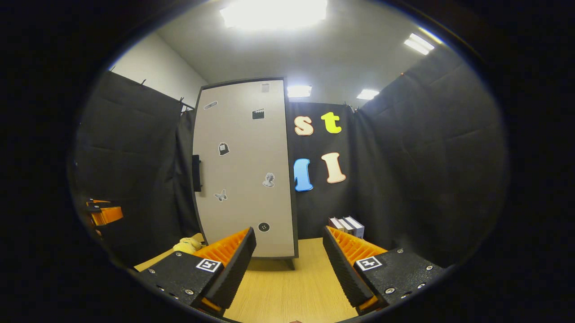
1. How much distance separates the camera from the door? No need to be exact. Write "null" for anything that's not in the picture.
Roughly 16 centimeters.
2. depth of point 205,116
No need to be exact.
Roughly 16 centimeters.
